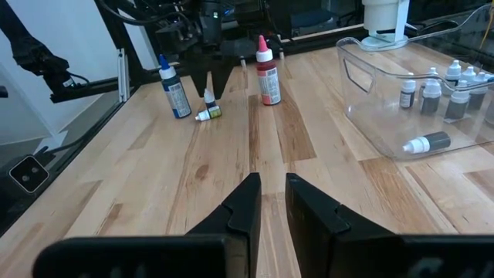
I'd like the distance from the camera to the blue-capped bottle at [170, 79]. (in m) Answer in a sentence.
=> Along the camera's viewing axis, the blue-capped bottle at [170, 79] is 0.454 m out.
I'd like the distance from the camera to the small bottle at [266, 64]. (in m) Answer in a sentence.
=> Along the camera's viewing axis, the small bottle at [266, 64] is 0.427 m out.
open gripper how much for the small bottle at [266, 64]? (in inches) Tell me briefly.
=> The width of the small bottle at [266, 64] is 1.3 in.
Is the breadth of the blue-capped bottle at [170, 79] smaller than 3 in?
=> yep
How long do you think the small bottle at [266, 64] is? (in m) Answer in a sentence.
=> Tip to tip, the small bottle at [266, 64] measures about 0.121 m.
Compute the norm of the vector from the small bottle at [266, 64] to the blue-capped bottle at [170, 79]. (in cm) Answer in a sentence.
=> In the real scene, the small bottle at [266, 64] and the blue-capped bottle at [170, 79] are separated by 17.6 cm, point to point.
